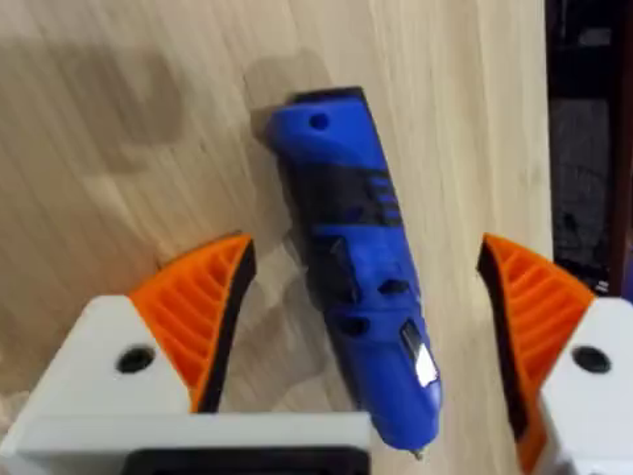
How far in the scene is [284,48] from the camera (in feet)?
0.644

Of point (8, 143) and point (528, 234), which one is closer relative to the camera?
point (8, 143)

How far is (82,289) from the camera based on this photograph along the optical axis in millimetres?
168

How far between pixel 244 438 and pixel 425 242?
216mm

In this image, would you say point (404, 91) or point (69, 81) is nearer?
point (69, 81)

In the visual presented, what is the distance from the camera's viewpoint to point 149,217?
0.177m

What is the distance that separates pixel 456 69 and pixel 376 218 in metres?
0.137

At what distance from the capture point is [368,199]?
0.187 meters

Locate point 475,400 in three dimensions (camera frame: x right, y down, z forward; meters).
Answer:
(0.133, 0.136, 0.396)

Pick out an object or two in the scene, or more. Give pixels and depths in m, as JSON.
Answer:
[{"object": "blue screwdriver", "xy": [343, 185], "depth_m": 0.183}]

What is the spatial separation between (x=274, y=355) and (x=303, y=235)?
0.194 ft

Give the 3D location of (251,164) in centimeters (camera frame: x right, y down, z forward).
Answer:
(-2.6, -3.0, 19.9)

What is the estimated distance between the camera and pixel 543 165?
14.95 inches

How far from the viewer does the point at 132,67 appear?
0.161 meters

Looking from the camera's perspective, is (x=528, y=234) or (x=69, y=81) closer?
(x=69, y=81)

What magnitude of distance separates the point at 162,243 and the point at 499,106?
0.786 ft

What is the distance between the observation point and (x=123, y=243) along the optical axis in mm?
173

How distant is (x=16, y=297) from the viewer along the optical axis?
15.5 cm
